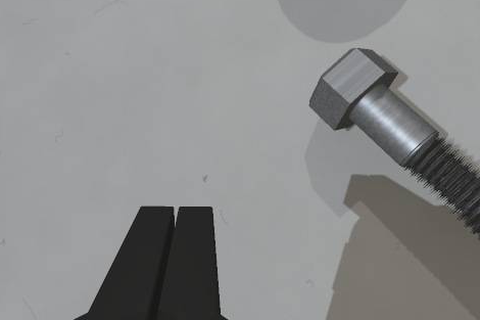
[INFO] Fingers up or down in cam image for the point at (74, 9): up
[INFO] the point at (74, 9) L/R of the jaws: left
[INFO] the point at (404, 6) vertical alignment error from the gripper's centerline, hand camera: 36 millimeters up
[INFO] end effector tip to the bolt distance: 114 millimeters
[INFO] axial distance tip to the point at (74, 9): 191 millimeters
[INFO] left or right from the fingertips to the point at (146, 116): left
